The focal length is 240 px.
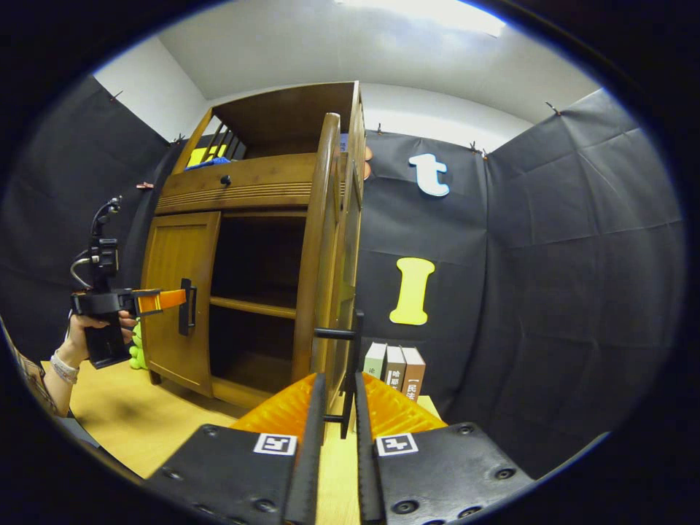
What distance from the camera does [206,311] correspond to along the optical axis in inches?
17.53

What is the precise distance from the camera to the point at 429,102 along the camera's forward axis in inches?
58.39

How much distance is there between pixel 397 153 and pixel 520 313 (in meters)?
1.012

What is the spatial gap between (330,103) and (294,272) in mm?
737

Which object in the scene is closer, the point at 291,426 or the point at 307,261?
the point at 291,426

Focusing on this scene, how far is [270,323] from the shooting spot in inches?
32.41

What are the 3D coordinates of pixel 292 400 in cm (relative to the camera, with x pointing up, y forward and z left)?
(-7.6, 9.3, 2.7)

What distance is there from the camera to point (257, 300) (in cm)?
59.2

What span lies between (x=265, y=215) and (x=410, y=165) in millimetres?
871

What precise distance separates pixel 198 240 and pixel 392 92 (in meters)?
2.060

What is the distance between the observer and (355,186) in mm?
568

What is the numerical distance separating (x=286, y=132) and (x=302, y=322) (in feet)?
3.438

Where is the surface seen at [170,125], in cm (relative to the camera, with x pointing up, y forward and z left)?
(140.1, 126.3, 155.6)

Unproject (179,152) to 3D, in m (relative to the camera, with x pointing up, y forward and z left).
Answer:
(0.846, 1.083, 1.117)

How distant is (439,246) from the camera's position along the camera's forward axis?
986mm

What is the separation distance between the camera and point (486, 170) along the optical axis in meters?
1.064

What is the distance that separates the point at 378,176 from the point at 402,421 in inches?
43.30

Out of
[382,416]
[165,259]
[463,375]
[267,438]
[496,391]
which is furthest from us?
[463,375]

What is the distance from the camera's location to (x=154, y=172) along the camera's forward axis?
1.009 meters

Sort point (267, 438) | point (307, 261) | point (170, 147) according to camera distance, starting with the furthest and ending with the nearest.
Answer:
1. point (170, 147)
2. point (307, 261)
3. point (267, 438)

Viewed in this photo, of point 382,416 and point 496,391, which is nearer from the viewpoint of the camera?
point 382,416

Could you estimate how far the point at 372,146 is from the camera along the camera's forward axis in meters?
1.071
